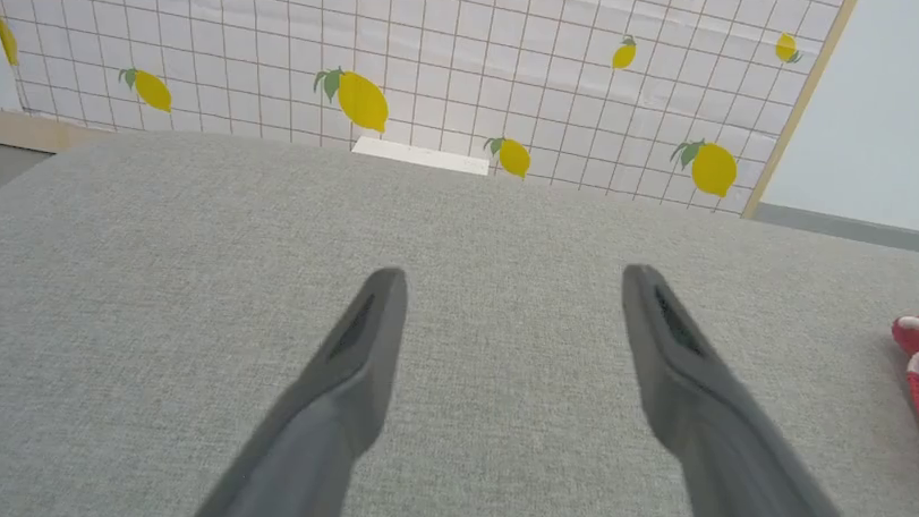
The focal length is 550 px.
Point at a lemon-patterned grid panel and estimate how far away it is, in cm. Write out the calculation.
Position in the image: (402, 6)
Opposite edges: (15, 35), (837, 35)
Size in pixels = 837 - 15 = 822 px
Actual size ≈ 125.4 cm
Distance = focal length · actual size / size in pixels = 550 · 125.4 / 822 = 83.9 cm
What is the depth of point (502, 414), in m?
0.225
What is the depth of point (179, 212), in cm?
31.5
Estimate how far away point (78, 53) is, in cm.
85.6
